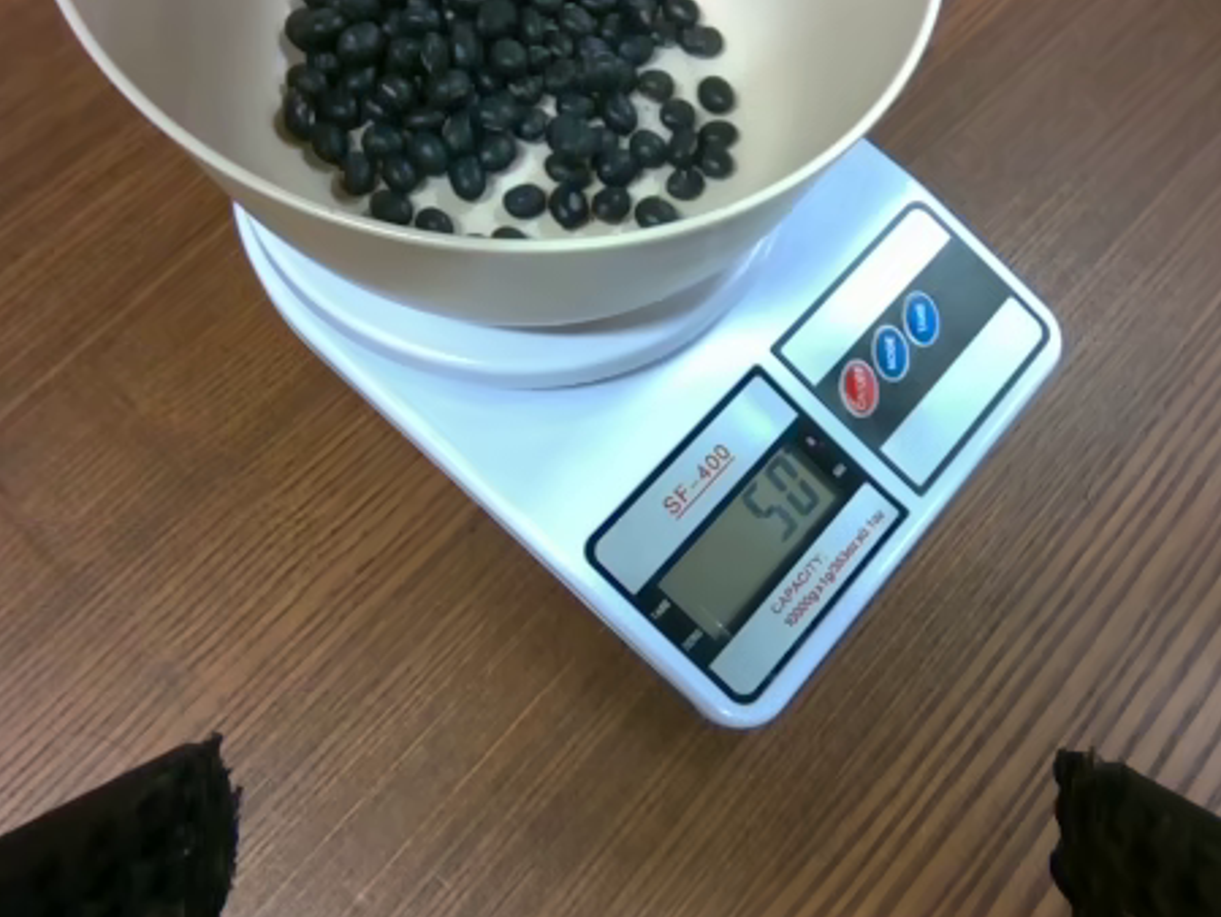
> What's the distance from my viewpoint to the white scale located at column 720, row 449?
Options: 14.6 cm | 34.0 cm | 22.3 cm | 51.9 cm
22.3 cm
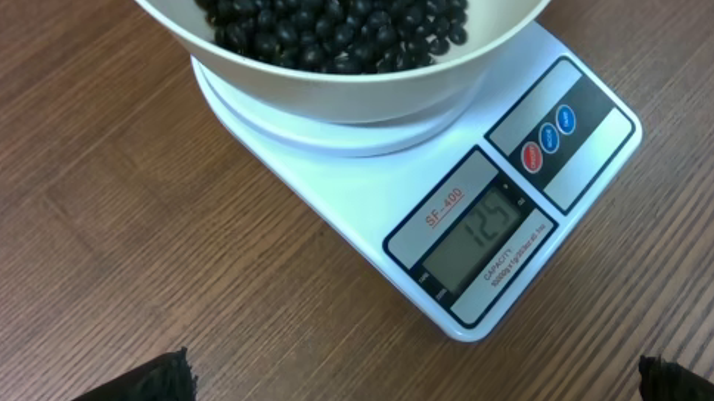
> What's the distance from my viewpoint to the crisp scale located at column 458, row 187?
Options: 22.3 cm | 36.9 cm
22.3 cm
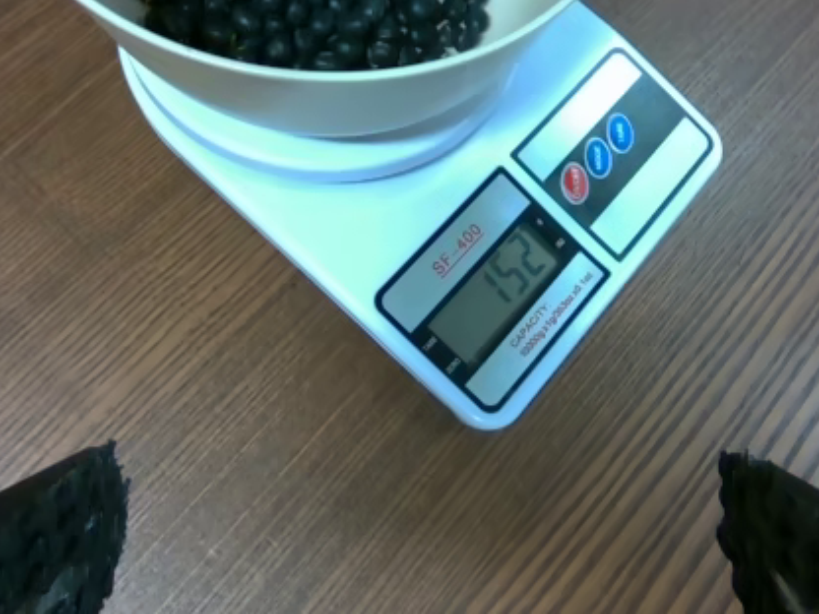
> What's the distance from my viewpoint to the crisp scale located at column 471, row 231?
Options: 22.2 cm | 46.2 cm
22.2 cm
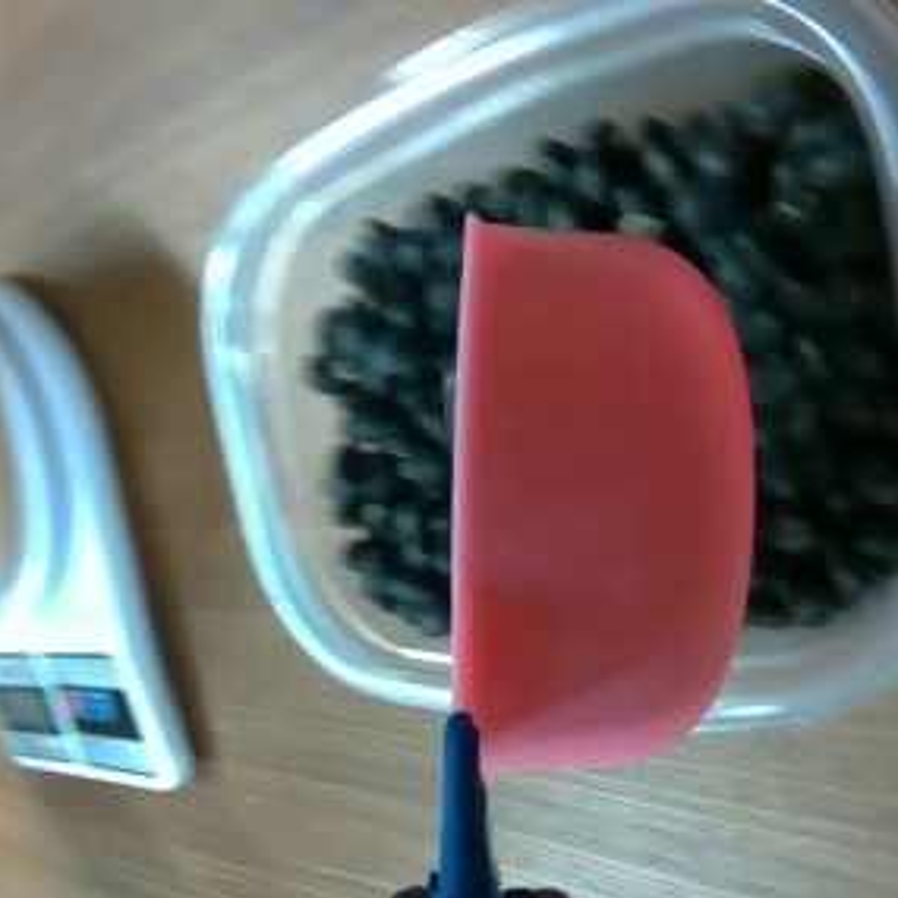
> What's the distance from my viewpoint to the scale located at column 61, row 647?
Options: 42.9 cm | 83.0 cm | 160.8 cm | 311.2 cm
42.9 cm
